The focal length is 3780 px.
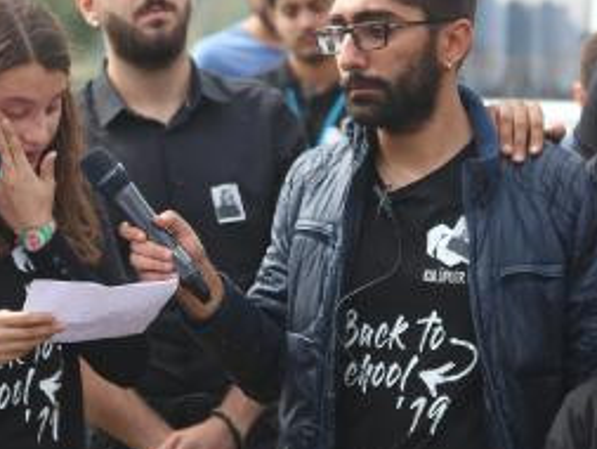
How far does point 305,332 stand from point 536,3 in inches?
437

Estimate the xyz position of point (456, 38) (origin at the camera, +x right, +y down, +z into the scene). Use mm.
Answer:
(303, -355, 7258)

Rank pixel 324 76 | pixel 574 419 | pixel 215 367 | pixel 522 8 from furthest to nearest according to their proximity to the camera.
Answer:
1. pixel 522 8
2. pixel 324 76
3. pixel 215 367
4. pixel 574 419

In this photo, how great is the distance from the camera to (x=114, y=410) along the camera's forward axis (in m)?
8.77

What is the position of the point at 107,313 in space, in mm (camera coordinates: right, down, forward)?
(-350, 162, 6921)

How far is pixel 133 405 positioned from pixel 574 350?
6.43ft

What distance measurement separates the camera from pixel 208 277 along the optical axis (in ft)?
23.3

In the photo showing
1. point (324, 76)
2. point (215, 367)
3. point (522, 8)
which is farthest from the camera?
point (522, 8)

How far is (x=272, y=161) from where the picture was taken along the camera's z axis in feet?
31.2

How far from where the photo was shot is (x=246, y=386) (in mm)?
7422

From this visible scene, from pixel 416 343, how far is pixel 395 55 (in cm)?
55

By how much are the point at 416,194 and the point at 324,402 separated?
44 cm

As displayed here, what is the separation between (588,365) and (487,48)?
1208cm

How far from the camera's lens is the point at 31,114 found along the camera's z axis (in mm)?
7298

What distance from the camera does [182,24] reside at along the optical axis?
380 inches

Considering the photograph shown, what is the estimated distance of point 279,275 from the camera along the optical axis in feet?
25.0

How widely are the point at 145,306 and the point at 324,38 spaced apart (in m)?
0.68

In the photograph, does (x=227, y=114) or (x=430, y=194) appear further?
(x=227, y=114)

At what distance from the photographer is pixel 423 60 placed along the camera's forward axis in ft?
23.5

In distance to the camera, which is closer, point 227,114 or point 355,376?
point 355,376

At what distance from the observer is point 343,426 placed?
7.21 meters

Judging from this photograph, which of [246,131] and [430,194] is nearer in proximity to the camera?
[430,194]

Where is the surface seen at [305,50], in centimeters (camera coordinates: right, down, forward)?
(2, -61, 1331)
